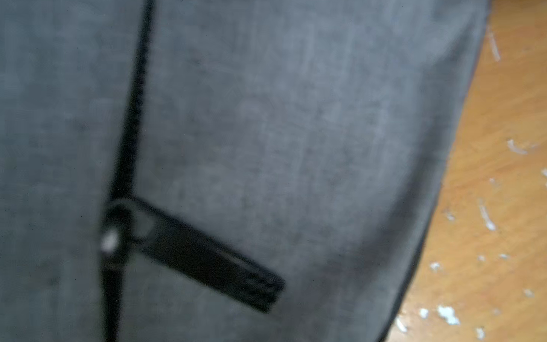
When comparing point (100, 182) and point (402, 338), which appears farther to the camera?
point (402, 338)

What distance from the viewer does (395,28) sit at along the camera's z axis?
0.268 ft

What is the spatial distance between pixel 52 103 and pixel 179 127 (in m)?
0.03

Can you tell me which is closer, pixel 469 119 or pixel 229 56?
pixel 229 56

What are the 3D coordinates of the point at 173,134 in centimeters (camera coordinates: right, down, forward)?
(-2.7, -0.9, 7.1)

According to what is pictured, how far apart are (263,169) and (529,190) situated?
138mm

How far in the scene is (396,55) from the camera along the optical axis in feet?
0.27

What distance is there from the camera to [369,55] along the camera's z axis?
3.11 inches

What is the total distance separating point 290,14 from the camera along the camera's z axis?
73 millimetres

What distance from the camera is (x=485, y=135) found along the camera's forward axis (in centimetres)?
12.1

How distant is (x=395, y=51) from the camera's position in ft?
0.27

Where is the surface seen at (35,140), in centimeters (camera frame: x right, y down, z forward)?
(-6.1, -0.7, 6.8)

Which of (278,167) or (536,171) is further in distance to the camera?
(536,171)

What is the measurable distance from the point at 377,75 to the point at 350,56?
0.01 m

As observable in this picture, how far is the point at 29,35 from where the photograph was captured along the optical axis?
68mm

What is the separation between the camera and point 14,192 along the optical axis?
0.07 metres

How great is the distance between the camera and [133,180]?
2.77 inches

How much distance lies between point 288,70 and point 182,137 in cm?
3.5

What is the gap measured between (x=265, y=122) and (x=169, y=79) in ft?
0.09

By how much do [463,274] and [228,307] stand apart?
10.5 centimetres

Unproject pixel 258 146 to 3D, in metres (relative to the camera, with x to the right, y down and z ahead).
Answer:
(-0.004, -0.006, 0.072)
